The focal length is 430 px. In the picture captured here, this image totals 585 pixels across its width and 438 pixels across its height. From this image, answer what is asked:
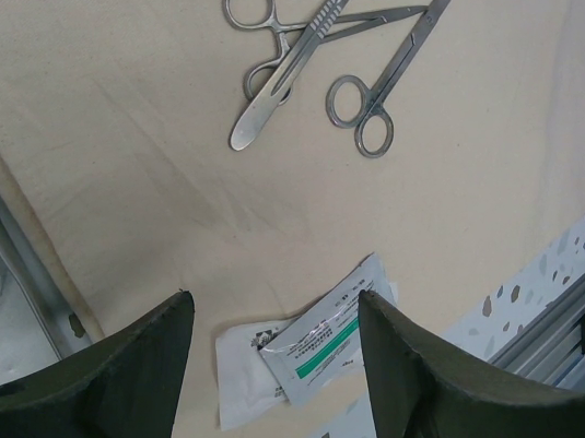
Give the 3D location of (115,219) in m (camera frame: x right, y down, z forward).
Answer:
(-0.075, 0.000, 0.182)

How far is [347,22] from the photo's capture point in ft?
0.73

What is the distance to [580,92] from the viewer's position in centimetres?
35.2

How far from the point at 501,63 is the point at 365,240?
161 millimetres

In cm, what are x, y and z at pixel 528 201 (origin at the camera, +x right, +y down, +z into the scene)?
(19.5, -1.4, 34.6)

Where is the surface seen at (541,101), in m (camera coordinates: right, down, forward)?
(0.194, -0.092, 0.327)

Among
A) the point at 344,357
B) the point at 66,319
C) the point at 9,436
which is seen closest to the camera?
the point at 9,436

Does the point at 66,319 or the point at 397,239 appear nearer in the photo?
the point at 66,319

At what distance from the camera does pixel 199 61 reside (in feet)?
0.62

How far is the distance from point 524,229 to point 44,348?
34.8 centimetres

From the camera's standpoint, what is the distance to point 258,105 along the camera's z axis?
20.3 centimetres

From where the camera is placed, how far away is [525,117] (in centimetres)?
32.0

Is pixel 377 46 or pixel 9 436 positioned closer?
pixel 9 436

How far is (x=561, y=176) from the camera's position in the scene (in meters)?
0.36

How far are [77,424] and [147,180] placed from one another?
0.431 ft

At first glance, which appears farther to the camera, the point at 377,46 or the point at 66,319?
the point at 377,46

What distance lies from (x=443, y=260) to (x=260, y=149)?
16.7 cm

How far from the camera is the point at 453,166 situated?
0.948 ft

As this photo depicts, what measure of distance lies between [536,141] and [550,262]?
12.6cm

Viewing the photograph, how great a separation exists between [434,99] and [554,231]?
0.20m

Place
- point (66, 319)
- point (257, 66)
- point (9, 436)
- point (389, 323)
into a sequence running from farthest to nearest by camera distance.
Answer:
point (257, 66)
point (66, 319)
point (389, 323)
point (9, 436)

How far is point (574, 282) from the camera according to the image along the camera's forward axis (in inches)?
16.78

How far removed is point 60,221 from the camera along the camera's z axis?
170mm
